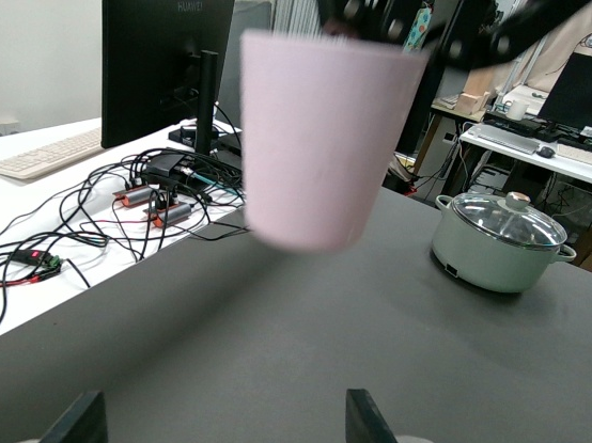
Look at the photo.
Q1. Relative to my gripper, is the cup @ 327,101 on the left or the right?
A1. right

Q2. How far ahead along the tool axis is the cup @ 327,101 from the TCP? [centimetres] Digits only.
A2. 4.6

